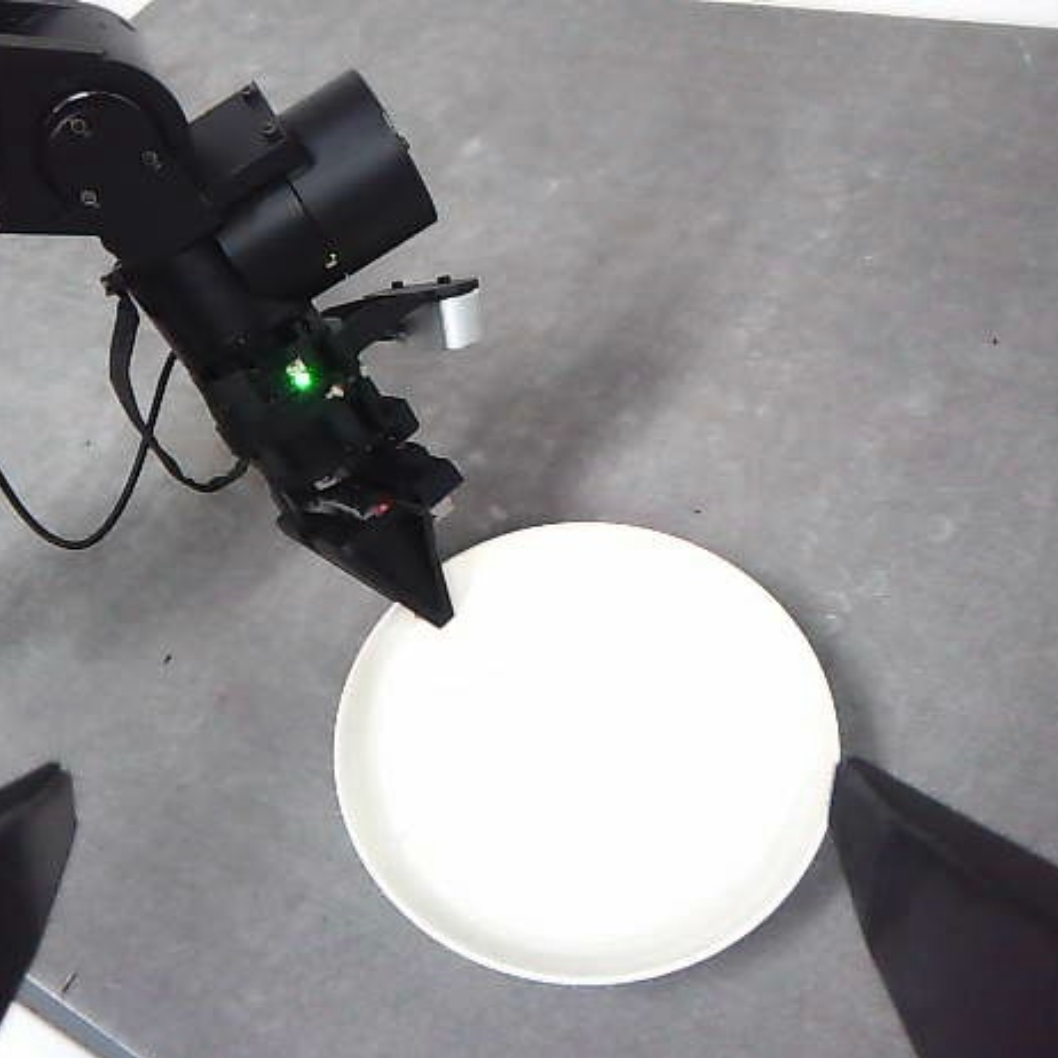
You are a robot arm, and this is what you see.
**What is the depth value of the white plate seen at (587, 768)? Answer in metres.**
0.450

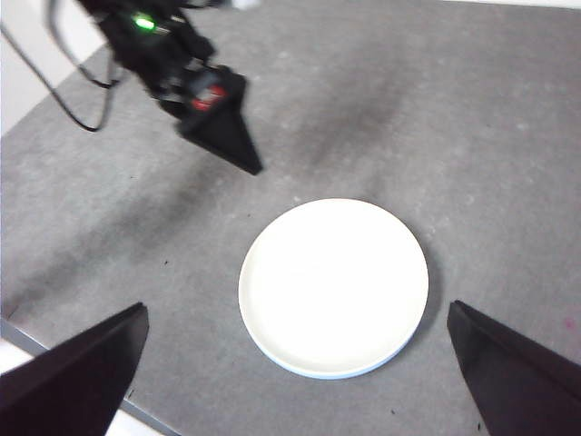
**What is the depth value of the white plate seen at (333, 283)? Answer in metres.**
0.462

